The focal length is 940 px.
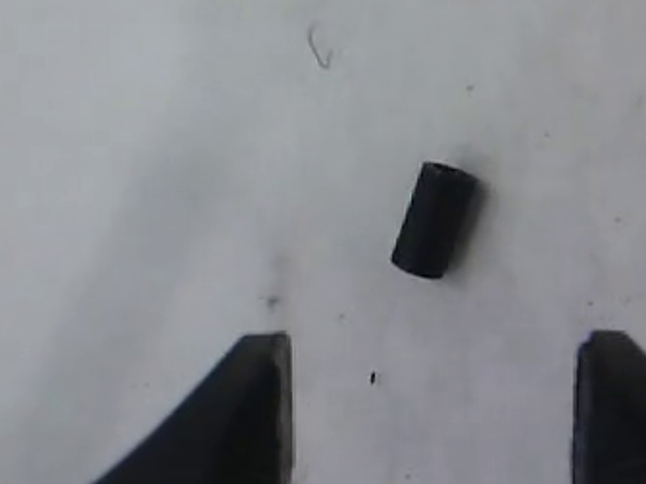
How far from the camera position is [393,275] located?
313 mm

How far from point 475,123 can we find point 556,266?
0.05m

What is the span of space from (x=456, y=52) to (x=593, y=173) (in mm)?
63

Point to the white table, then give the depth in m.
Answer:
[93, 4], 0.423 m

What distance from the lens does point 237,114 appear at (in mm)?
362

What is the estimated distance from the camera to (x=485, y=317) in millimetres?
290

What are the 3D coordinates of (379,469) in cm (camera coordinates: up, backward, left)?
(-7.3, -31.6, -1.9)

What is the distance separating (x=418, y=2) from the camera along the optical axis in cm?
30.8

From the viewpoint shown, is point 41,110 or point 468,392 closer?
point 468,392

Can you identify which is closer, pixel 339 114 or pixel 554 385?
pixel 554 385

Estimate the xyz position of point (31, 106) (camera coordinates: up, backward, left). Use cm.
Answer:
(6.3, -45.0, 13.4)

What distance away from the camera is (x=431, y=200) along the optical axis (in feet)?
0.94

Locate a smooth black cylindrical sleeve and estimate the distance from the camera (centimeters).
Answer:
(431, 219), 28.8 centimeters

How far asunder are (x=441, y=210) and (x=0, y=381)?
0.847 feet

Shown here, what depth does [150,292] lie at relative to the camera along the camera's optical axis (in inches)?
15.43

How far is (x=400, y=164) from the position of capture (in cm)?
31.2

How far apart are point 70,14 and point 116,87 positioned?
5.1 centimetres

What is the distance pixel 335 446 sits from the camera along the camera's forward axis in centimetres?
32.8

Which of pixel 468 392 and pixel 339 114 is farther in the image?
pixel 339 114
